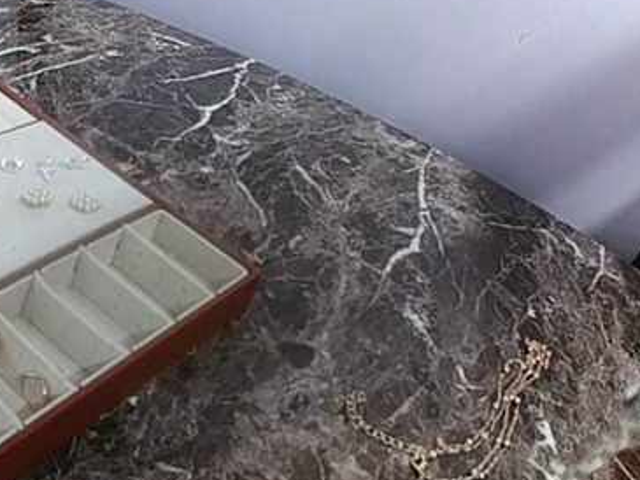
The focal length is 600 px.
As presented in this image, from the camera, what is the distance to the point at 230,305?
254 mm

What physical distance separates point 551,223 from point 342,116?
0.631 ft

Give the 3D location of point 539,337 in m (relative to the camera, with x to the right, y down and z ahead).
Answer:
(0.132, 0.056, 0.342)

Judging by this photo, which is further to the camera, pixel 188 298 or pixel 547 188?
pixel 547 188

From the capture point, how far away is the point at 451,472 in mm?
241

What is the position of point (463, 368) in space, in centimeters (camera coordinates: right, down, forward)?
(7.4, 6.4, 29.6)

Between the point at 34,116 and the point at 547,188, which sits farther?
the point at 547,188

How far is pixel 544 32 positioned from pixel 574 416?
341mm

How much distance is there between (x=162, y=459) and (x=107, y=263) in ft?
0.297

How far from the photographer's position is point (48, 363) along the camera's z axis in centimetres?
18.6

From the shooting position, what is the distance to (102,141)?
0.340 meters

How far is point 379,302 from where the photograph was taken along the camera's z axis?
12.30 inches

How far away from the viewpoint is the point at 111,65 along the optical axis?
0.423 meters

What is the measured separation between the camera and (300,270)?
311 mm

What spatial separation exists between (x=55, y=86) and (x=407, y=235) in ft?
0.835

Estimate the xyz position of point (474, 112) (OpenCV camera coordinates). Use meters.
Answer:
(0.145, -0.119, 0.545)

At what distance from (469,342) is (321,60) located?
0.358 metres

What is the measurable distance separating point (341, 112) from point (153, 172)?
8.01 inches

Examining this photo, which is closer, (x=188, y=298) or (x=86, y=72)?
(x=188, y=298)

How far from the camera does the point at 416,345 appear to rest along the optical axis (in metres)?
0.297

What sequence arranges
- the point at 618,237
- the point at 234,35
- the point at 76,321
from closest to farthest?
1. the point at 76,321
2. the point at 618,237
3. the point at 234,35

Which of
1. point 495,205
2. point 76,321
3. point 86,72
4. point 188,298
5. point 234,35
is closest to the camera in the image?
point 76,321

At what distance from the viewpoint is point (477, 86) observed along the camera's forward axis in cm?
53.4
